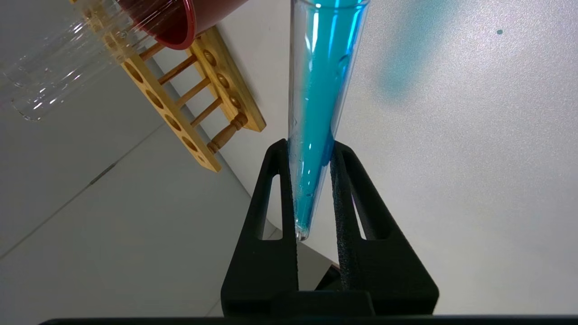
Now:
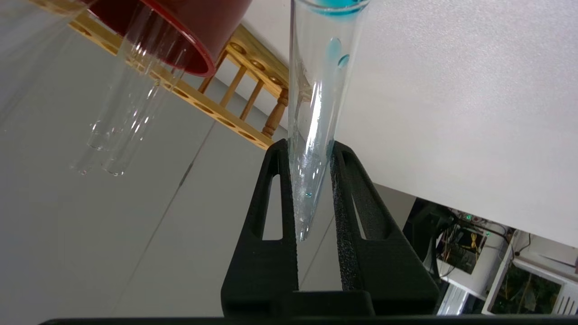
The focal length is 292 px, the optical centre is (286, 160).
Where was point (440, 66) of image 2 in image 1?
[389, 124]
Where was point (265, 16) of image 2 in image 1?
[248, 34]
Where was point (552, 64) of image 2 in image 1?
[474, 143]
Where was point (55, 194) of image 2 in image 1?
out of view
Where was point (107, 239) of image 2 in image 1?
out of view
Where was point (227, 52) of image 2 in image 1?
[197, 59]
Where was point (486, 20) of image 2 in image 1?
[435, 90]
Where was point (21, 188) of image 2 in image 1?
out of view
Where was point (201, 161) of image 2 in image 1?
[125, 166]
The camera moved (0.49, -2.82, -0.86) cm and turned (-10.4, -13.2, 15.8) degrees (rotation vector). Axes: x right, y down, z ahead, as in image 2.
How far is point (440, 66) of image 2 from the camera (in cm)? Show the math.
Match in image 1: (389, 124)
Lens distortion: small
With the camera's turn undone = (389, 124) rotated by (10.4, 13.2, -15.8) degrees = (455, 19)
Shift in y = 19 - 66 = -47 px
Pixels from centre = 19 - 160 = -141 px
Depth = (focal length · move down - pixels from centre · move ahead) / shift = (292 · (-2.82) - (-141) · (-0.86)) / (-47) = (-823.44 - 121.26) / (-47) = -944.7 / (-47) = 20.1 cm
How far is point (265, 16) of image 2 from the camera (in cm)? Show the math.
Match in image 1: (248, 34)
Lens distortion: small
With the camera's turn undone = (248, 34) rotated by (10.4, 13.2, -15.8) degrees = (271, -24)
Shift in y = -24 - 16 = -40 px
Pixels from centre = -24 - 160 = -184 px
Depth = (focal length · move down - pixels from centre · move ahead) / shift = (292 · (-2.82) - (-184) · (-0.86)) / (-40) = (-823.44 - 158.24) / (-40) = -981.68 / (-40) = 24.5 cm
